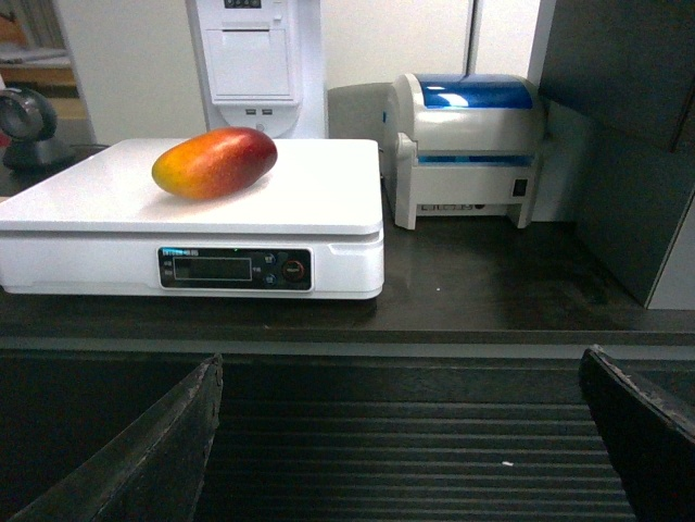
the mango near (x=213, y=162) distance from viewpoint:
14.8 in.
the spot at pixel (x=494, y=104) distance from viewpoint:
19.4 in.
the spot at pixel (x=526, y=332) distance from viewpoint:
15.1 in.
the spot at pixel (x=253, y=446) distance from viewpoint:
17.4 in.
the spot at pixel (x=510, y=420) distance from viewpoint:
16.8 in.
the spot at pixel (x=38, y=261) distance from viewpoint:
14.9 in.
